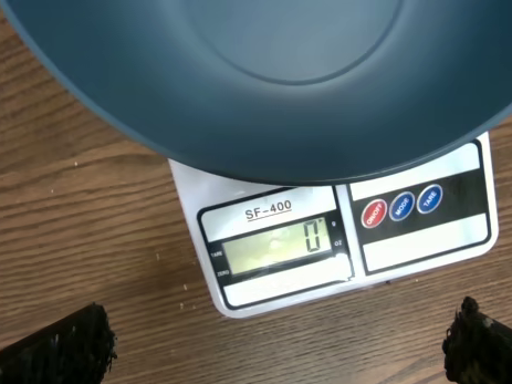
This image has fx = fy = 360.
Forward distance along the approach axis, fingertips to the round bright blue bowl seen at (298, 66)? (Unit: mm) 92 millimetres
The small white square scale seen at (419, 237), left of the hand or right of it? right
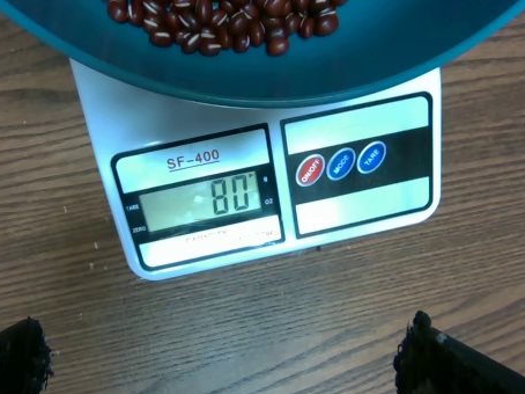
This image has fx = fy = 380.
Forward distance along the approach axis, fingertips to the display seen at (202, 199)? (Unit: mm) 84 millimetres
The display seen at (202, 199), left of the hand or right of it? left
